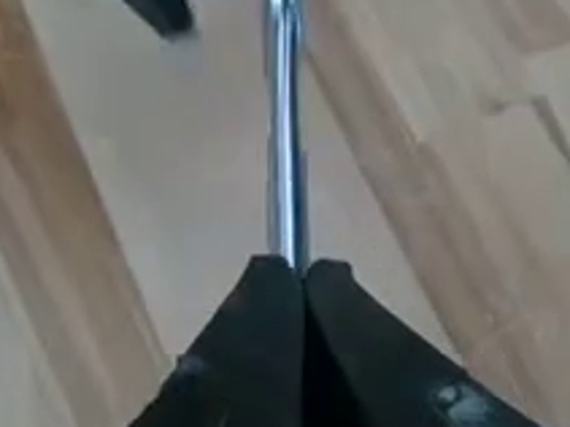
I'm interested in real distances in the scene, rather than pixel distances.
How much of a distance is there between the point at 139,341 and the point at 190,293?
0.018 m

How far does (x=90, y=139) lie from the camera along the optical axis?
229 mm

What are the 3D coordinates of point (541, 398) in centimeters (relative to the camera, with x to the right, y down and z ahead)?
(6.3, 4.6, 22.8)

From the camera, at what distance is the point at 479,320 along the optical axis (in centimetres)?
23.2

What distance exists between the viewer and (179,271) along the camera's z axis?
0.724 ft

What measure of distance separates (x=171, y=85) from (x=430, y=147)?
2.92 inches

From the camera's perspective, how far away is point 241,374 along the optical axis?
0.243 feet

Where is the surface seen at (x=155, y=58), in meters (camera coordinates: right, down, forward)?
(-0.037, -0.044, 0.241)

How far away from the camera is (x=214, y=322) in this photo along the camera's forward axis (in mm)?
86

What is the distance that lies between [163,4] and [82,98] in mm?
86

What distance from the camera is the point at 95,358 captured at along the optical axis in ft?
0.687

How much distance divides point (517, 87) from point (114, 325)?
13.5 centimetres

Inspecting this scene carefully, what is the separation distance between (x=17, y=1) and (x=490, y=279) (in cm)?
15.0

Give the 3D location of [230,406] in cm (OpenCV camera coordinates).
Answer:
(-0.4, 1.5, 6.9)

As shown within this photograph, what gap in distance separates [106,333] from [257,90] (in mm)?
79

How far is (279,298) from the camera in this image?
92 millimetres

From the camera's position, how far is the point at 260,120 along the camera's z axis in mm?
240

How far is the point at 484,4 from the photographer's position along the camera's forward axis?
10.56 inches
